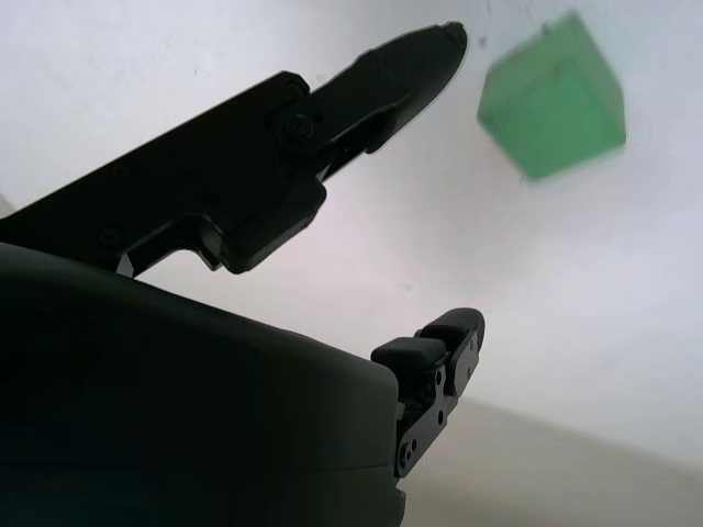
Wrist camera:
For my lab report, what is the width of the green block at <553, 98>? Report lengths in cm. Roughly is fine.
Approximately 7 cm.

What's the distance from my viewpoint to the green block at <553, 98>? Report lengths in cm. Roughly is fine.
Approximately 19 cm.

